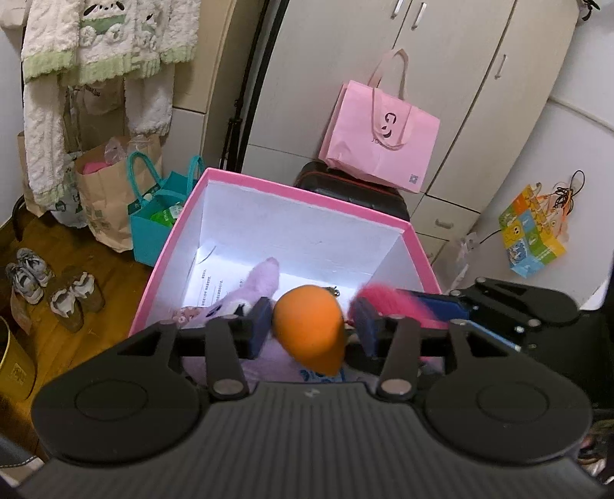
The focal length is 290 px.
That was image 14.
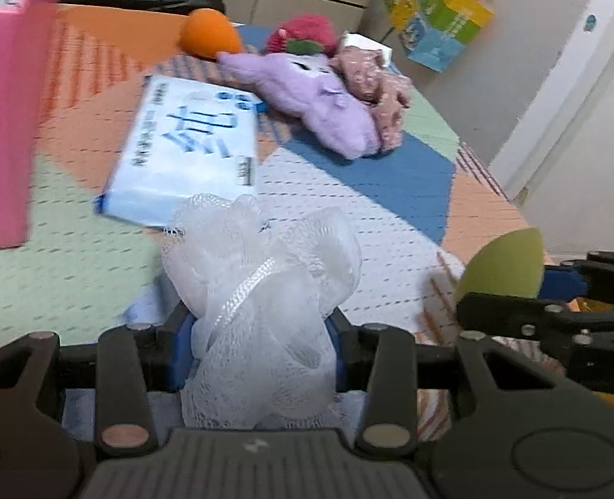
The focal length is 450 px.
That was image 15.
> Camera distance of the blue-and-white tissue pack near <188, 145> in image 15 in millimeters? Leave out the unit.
231
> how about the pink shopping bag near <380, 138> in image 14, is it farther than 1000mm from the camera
no
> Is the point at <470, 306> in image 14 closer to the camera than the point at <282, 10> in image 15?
yes
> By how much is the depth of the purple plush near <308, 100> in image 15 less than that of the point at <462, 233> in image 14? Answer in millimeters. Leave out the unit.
927
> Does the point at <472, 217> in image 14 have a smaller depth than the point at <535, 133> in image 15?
no
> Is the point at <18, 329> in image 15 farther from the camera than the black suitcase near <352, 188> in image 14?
no
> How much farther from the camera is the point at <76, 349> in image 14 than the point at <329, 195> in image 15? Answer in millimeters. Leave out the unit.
384
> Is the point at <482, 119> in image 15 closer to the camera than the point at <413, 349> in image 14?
no
